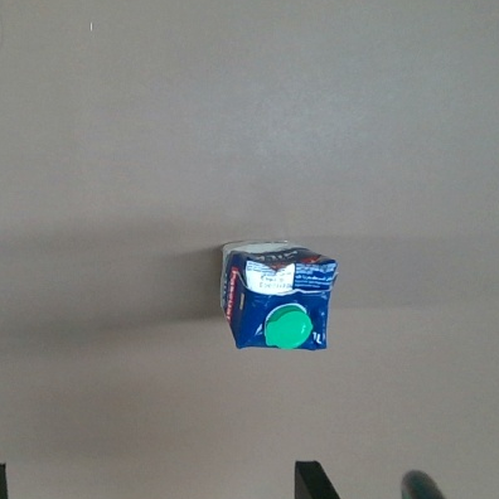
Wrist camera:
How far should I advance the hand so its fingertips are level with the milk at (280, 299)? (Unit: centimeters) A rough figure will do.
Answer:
18
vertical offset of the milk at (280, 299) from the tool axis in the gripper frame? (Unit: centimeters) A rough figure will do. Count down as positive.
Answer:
-3
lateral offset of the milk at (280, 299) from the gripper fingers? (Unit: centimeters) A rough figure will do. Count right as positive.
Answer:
8
